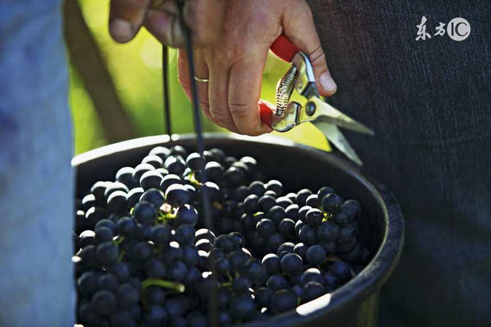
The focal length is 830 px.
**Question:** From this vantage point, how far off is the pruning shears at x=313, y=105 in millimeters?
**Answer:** Approximately 582 mm.

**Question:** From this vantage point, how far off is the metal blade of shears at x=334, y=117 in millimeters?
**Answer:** Approximately 584 mm.

